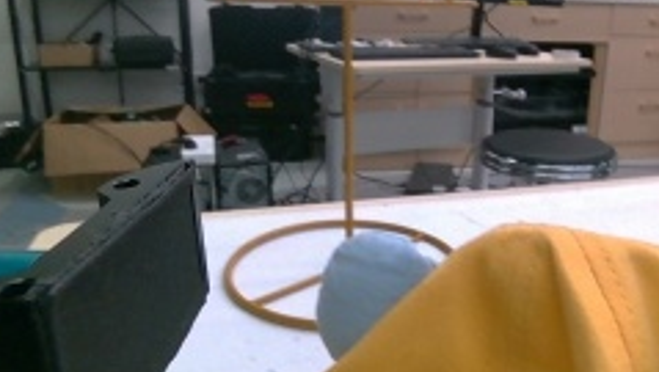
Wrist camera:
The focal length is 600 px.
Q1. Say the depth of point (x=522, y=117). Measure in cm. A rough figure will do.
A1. Point (x=522, y=117) lies at roughly 290cm from the camera.

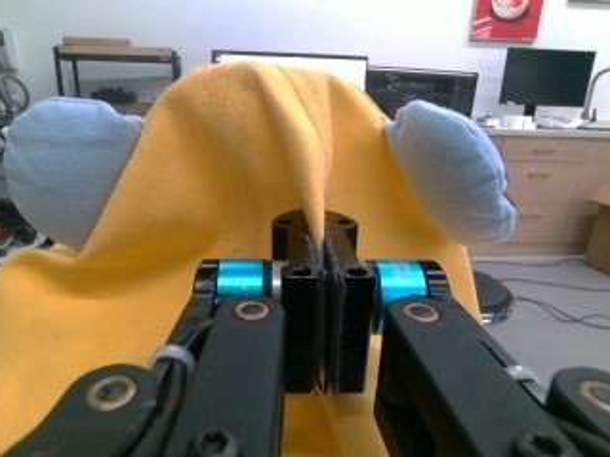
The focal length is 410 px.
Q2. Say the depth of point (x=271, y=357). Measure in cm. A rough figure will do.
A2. Point (x=271, y=357) lies at roughly 6cm from the camera.

